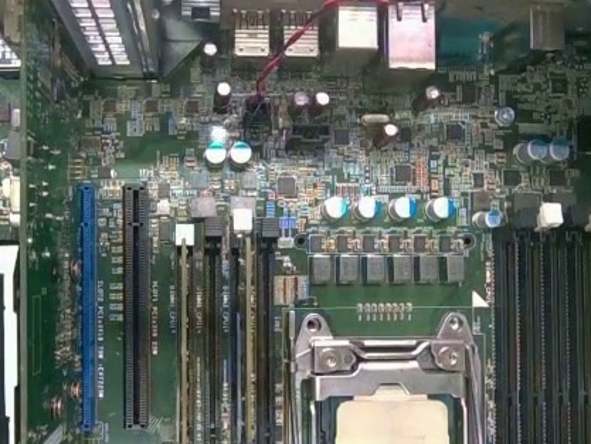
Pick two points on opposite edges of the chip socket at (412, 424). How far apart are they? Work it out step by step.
Real span ~ 7.1 cm
Endpoints: (299, 424), (485, 424)
Span in pixels = 485 - 299 = 186 px
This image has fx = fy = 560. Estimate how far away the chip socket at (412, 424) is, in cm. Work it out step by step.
Distance from the camera = focal length * real span / span in pixels = 560 * 7.1 / 186 = 21.4 cm
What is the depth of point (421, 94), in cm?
21.3
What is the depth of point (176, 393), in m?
0.21
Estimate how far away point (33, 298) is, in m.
0.15
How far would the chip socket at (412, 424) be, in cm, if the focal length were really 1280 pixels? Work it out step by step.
Distance from the camera = focal length * real span / span in pixels = 1280 * 7.1 / 186 = 48.9 cm
